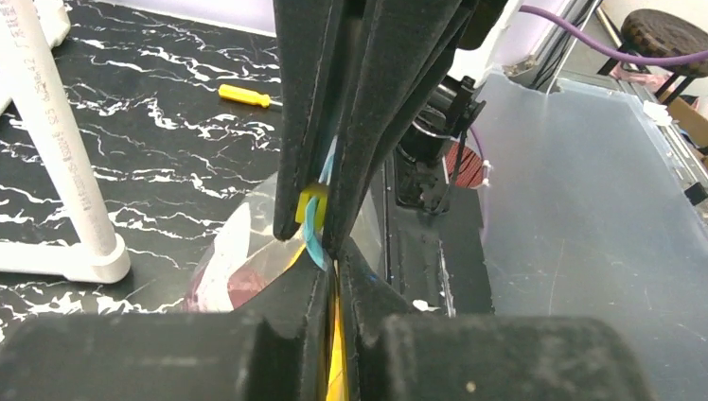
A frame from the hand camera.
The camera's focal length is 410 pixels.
Query: What's the distance to the spot at pixel 400,92 from the camera position? No need to be exact. Say it as you would aloud.
Result: Nine centimetres
Query: What's the distance to the yellow screwdriver at 244,95 from the camera position? No need to be exact. Say it as you would aloud.
Result: Fifty-six centimetres
Query: What's the distance to the zipper strip at 315,238 from the camera position? No need to be exact. Say it as you would aloud.
Result: Eleven centimetres
Query: What's the distance to the spot at pixel 496,234 from the camera position? No need to be exact. Say it as you would aloud.
Result: Fifty-three centimetres
Query: What's the distance to the spot at pixel 434,162 from the camera position? No need to be exact. Say it as you would aloud.
Result: Fifty-six centimetres
Query: What's the distance to the spot at pixel 24,278 from the camera position? No need to be exact. Say it as you would aloud.
Result: Thirty-six centimetres
Query: What's farther from the viewpoint: the spot at pixel 409,366 or the spot at pixel 531,222?
Result: The spot at pixel 531,222
Query: Please verify whether the lens is less than 28 centimetres from the spot at pixel 122,229. Answer yes or no.
Result: No
